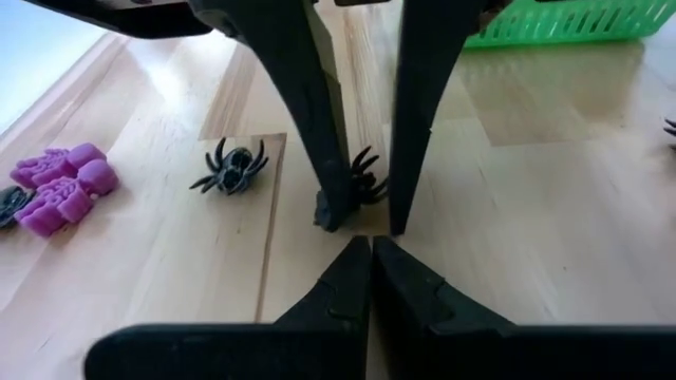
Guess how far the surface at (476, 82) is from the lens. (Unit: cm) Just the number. 17.0
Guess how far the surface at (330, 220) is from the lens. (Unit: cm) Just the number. 11.8
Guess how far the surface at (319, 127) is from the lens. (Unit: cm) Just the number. 10.7
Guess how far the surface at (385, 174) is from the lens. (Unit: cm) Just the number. 13.5
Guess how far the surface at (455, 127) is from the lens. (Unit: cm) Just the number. 14.9
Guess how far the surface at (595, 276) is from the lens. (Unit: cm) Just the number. 10.0
